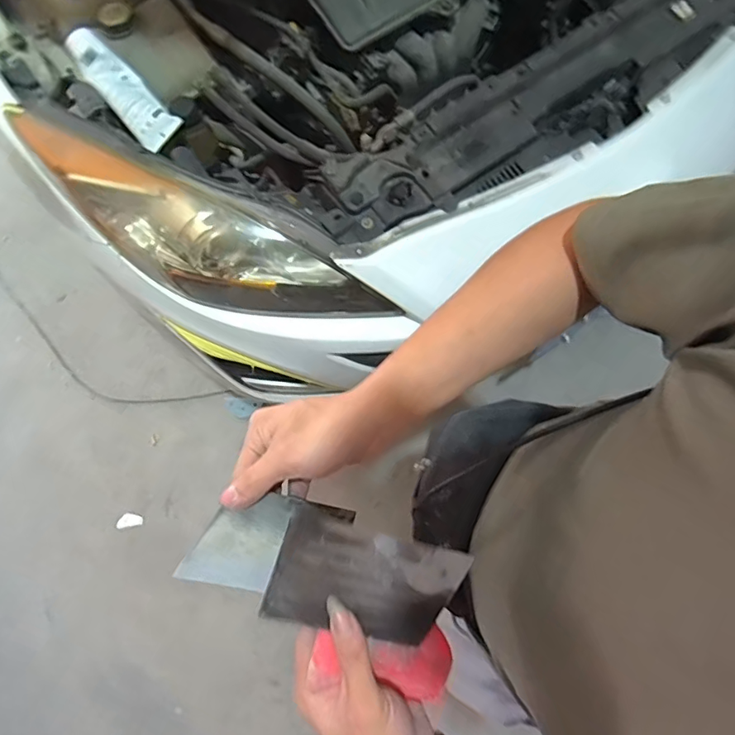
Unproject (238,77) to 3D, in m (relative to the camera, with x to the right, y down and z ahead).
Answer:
(-0.232, -0.522, 0.901)

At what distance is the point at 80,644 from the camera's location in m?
1.28

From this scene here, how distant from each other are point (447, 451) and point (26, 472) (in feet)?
4.64

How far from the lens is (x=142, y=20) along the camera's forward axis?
84.1 centimetres

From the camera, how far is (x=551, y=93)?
84.7cm

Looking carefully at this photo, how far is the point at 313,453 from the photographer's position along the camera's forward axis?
338mm

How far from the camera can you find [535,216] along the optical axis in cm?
80.1

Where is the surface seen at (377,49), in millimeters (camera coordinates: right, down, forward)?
(18, -566, 891)

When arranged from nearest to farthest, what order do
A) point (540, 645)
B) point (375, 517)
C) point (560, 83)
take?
point (540, 645) < point (560, 83) < point (375, 517)

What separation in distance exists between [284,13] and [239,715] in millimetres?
1561

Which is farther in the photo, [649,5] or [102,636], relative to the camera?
[102,636]

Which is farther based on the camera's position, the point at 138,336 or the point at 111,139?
the point at 138,336

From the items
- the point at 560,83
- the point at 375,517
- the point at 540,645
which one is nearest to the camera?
the point at 540,645

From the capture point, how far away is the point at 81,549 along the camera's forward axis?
1359 millimetres

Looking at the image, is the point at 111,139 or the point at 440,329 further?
the point at 111,139

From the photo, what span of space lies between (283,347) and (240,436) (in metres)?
0.61

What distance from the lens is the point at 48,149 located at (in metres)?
0.76

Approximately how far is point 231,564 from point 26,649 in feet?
4.45

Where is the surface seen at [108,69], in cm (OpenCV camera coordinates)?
(-40.2, -46.2, 77.7)

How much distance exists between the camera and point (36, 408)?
1.47 m

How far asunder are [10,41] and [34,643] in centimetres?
136.5

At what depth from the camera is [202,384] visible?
4.866 ft

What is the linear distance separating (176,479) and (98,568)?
11.65 inches
